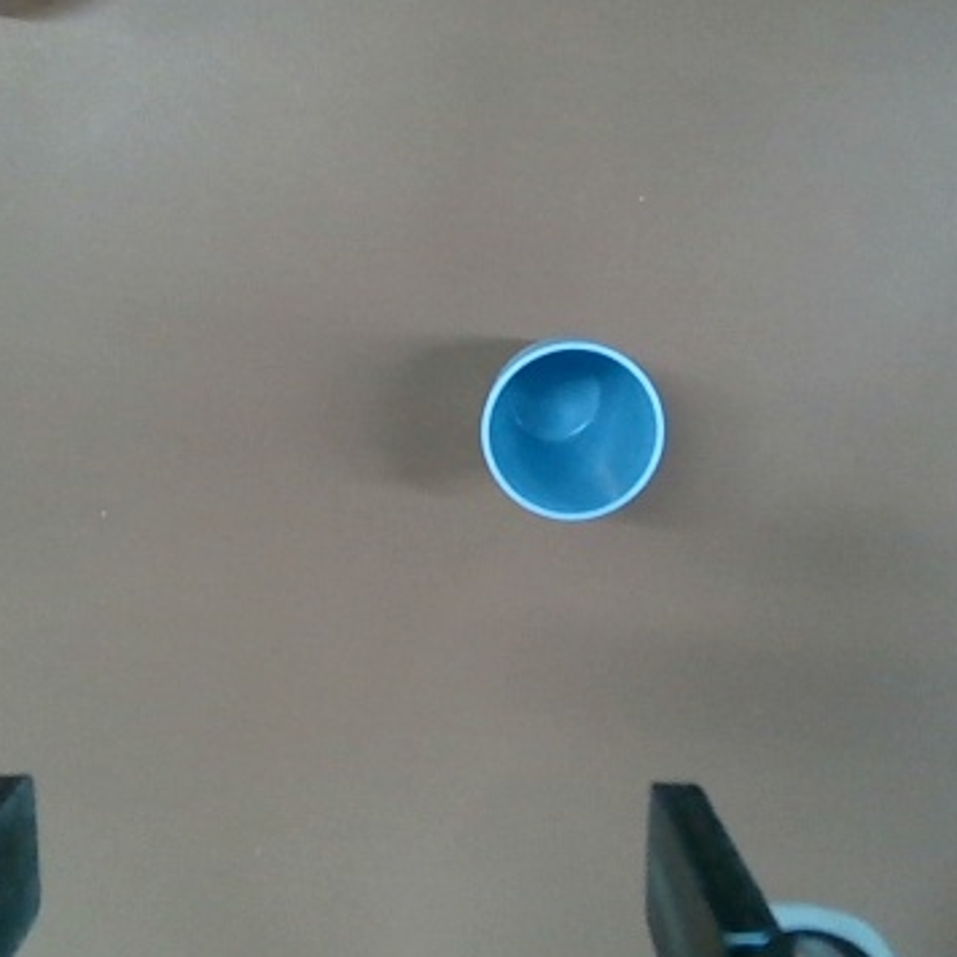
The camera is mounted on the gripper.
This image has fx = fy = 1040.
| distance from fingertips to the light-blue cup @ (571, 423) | 40.6 centimetres |
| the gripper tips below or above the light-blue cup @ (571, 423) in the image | below |
